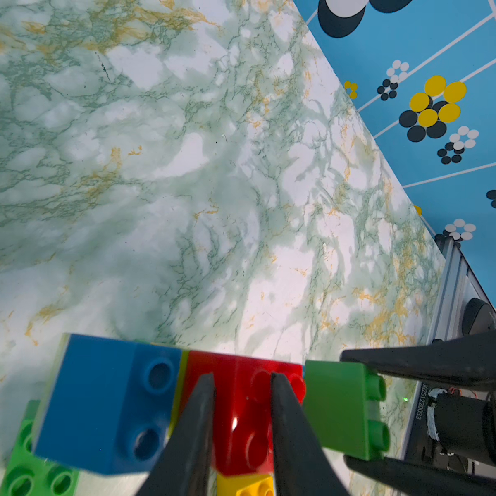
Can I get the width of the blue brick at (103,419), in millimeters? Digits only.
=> 40
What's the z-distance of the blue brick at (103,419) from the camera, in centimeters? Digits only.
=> 8.0
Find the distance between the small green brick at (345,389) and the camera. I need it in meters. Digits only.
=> 0.117
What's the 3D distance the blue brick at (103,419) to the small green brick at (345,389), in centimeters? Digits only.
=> 9.3
